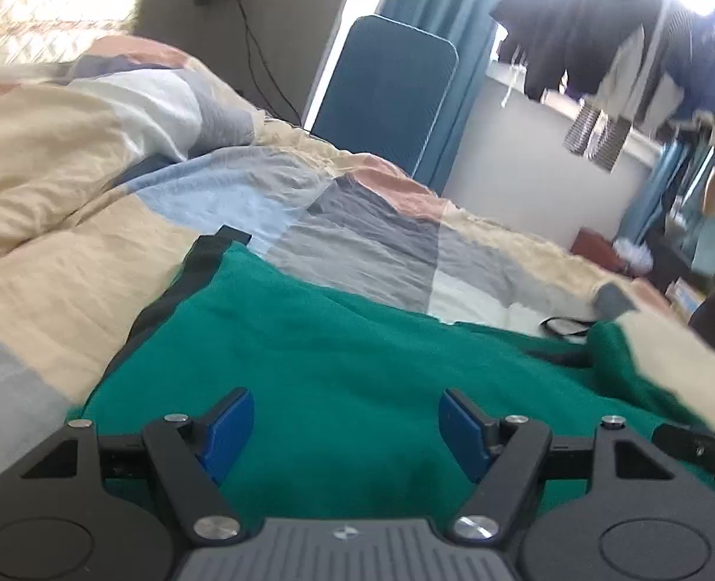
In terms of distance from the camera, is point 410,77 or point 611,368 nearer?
point 611,368

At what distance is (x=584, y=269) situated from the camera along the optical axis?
770mm

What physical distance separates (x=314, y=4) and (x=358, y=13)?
0.269 meters

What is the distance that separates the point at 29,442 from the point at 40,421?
0.058ft

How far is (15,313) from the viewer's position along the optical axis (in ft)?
0.832

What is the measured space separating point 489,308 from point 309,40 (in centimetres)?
117.7

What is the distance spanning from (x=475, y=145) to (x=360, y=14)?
105.6 cm

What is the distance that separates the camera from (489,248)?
27.37 inches

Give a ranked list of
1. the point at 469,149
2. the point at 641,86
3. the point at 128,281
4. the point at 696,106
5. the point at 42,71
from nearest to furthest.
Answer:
the point at 128,281 → the point at 42,71 → the point at 696,106 → the point at 641,86 → the point at 469,149

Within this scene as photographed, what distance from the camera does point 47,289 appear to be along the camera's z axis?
0.953 feet

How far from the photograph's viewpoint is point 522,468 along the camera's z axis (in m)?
0.078

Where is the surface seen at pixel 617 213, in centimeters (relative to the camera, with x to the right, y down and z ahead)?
(155.4, -46.4, 228.0)

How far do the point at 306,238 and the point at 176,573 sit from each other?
495 mm

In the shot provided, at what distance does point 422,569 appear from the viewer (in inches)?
2.00

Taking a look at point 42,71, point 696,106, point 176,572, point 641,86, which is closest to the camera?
point 176,572

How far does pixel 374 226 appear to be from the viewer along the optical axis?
24.25 inches

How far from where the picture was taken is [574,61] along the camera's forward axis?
1182mm

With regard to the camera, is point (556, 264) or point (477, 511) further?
point (556, 264)

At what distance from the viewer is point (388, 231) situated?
62.3 centimetres

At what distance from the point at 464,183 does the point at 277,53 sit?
4.507 feet

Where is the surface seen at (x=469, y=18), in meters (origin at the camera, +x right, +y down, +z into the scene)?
(0.566, -1.358, 1.853)

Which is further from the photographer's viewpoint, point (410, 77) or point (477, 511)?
point (410, 77)

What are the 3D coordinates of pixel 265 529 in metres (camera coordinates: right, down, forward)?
(-0.014, 0.036, 0.059)
